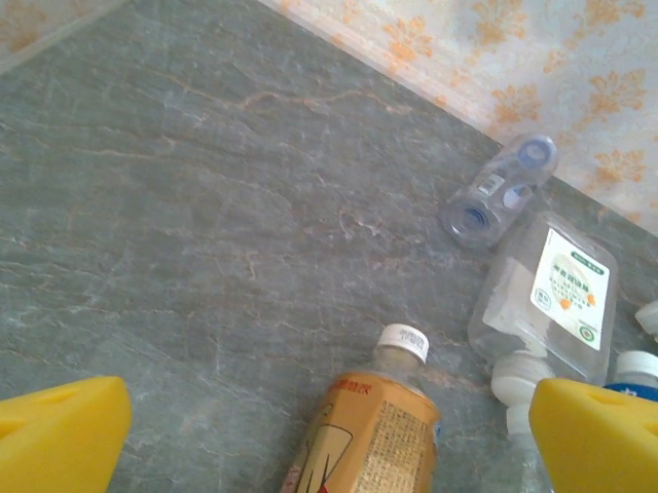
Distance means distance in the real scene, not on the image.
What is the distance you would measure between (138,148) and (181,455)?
0.690 feet

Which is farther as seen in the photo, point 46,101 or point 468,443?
point 46,101

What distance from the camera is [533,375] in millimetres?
262

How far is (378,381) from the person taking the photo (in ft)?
0.675

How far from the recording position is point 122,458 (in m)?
0.201

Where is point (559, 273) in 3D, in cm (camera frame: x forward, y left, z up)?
(31.0, -18.2, -2.0)

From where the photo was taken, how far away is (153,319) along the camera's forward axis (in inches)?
9.43

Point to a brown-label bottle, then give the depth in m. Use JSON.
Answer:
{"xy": [375, 437], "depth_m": 0.186}

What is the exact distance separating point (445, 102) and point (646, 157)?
228 mm

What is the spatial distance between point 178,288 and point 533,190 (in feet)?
1.054

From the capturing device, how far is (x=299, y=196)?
0.326 meters

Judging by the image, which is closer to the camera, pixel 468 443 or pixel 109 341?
pixel 109 341

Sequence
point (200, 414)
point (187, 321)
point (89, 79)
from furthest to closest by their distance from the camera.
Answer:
1. point (89, 79)
2. point (187, 321)
3. point (200, 414)

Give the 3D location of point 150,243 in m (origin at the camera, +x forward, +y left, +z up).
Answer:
(0.262, 0.113, 0.002)

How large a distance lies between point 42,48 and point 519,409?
17.14 inches

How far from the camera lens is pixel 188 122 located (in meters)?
0.325

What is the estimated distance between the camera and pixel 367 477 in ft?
0.576

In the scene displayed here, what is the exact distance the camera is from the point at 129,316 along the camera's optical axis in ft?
0.773
